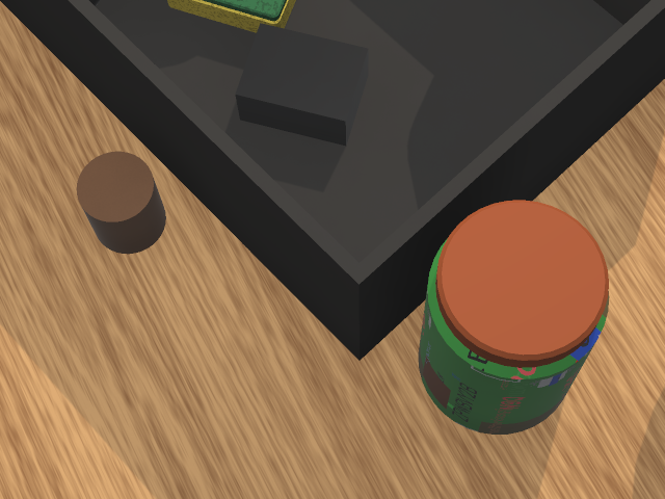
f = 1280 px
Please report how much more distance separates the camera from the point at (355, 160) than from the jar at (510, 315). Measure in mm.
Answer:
Just about 170 mm.
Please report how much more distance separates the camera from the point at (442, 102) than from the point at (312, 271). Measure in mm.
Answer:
Just about 110 mm.
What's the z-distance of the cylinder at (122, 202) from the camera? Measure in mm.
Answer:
672 mm, roughly.
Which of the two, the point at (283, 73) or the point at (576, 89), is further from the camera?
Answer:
The point at (283, 73) is further away.
